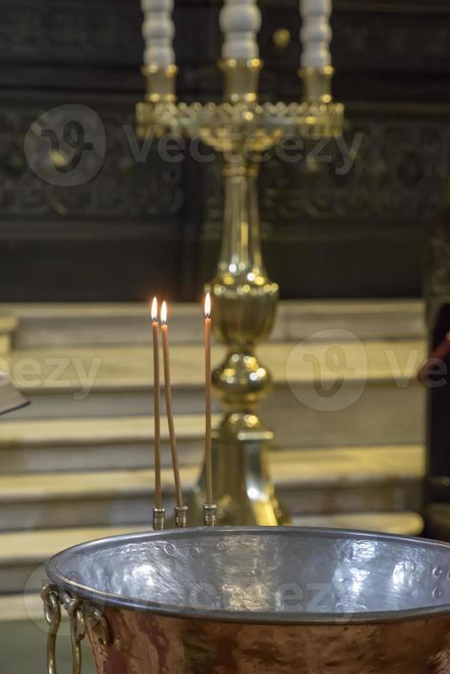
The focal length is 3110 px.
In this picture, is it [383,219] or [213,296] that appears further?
[383,219]

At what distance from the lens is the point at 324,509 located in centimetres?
1141

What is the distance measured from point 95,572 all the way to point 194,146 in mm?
11989

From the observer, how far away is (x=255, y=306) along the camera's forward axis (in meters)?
9.17

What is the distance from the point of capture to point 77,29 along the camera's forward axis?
14911 millimetres

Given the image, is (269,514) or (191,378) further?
(191,378)

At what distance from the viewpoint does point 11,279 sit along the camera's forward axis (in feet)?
49.2

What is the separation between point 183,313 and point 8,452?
2.68 m

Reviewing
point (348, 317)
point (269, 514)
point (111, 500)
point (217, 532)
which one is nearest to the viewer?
point (217, 532)

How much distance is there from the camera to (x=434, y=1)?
51.3ft

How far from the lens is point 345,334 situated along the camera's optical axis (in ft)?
46.7

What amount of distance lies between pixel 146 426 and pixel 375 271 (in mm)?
4168

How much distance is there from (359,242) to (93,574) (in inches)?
490

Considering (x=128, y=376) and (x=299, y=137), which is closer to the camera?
(x=128, y=376)

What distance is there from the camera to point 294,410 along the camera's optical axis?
12.5 metres

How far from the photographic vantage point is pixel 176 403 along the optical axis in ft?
40.6

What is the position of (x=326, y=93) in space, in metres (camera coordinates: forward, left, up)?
(9.20, -0.30, 0.72)

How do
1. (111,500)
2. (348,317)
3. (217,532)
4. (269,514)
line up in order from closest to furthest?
(217,532) < (269,514) < (111,500) < (348,317)

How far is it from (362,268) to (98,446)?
4.50m

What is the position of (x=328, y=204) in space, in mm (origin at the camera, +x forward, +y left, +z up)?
(15697, -520, 671)

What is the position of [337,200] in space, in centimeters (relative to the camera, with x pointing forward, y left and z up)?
(1572, -57, 69)

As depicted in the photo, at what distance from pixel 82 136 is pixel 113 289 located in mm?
791

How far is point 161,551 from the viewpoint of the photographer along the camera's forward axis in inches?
139
